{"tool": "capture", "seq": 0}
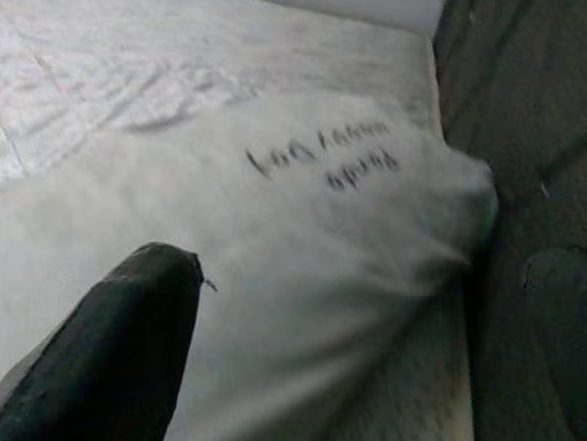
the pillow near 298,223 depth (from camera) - 34.8 cm
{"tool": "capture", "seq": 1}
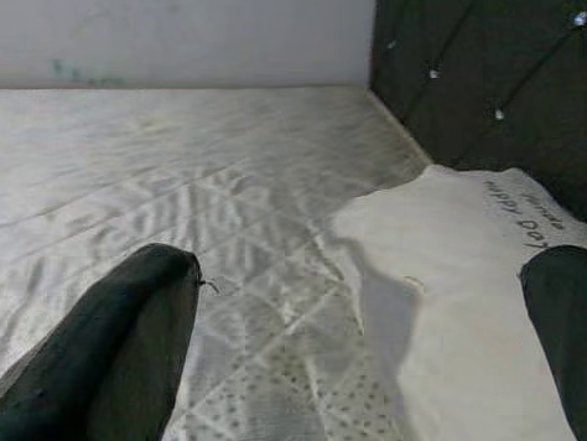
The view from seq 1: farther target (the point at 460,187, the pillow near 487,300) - the point at 460,187
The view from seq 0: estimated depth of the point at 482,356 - 42.8 cm
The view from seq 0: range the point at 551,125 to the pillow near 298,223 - 22.4 cm
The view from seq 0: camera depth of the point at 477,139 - 60.9 cm
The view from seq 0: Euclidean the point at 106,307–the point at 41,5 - 117.6 cm
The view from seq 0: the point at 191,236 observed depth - 31.9 cm
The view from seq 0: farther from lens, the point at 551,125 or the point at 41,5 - the point at 41,5
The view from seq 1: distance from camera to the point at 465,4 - 88.5 cm
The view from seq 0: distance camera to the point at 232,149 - 39.3 cm
